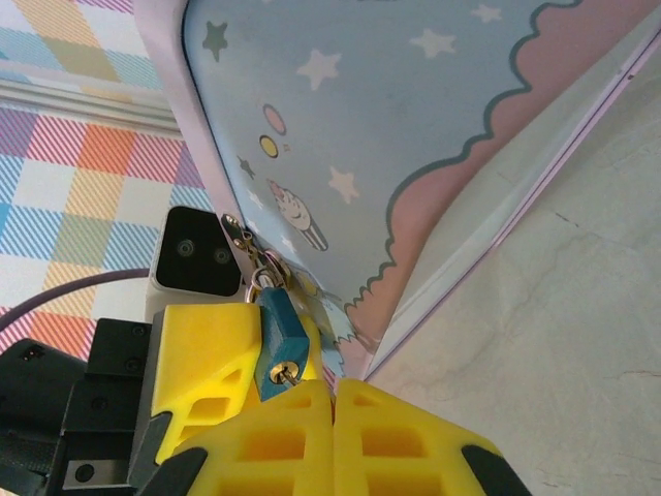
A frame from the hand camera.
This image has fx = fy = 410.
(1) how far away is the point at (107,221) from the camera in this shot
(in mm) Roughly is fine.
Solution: approximately 728 mm
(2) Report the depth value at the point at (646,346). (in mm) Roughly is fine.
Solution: approximately 137 mm
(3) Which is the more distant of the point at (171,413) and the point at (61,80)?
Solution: the point at (61,80)
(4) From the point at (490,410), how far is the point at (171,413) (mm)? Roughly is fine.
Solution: approximately 174 mm
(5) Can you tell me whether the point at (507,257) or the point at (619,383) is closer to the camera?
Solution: the point at (619,383)
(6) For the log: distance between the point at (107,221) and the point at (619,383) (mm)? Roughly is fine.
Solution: approximately 774 mm
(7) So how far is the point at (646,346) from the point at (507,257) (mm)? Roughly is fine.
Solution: approximately 95 mm
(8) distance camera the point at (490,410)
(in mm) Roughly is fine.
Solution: approximately 219 mm
